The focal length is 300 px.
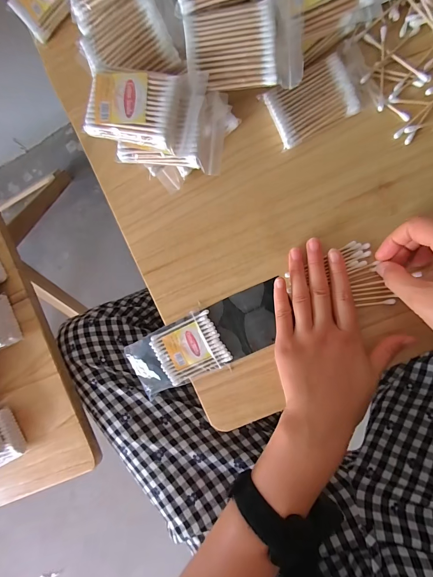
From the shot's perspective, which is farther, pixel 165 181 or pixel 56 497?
pixel 56 497

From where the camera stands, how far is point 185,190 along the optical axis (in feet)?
1.01

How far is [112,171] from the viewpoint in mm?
327

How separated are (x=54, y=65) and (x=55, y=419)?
405mm

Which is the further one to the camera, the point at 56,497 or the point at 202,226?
the point at 56,497

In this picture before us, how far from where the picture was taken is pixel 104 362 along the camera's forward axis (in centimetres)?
35.8

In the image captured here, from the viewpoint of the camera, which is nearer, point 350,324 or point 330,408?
point 330,408

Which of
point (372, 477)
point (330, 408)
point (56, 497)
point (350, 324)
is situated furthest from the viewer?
point (56, 497)

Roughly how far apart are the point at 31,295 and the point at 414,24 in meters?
0.47

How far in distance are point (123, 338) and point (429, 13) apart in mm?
446

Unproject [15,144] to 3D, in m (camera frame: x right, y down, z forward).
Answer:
(-0.582, -0.417, 0.887)

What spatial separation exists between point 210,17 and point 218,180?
120 mm

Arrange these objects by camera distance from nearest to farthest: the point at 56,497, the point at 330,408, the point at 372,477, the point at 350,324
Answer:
1. the point at 330,408
2. the point at 350,324
3. the point at 372,477
4. the point at 56,497

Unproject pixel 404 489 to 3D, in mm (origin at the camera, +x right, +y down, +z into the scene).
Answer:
(179, 192, 275)

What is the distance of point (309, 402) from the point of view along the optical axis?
0.779 feet

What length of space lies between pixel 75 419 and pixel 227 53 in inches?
15.42

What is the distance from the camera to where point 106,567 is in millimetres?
939

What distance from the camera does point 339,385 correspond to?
24.2 centimetres

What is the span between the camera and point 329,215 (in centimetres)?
28.5

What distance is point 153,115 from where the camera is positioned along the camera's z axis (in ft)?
0.78

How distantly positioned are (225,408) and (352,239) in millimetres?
212

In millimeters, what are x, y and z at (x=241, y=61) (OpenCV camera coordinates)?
(20, -179, 240)

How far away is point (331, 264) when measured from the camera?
276 mm
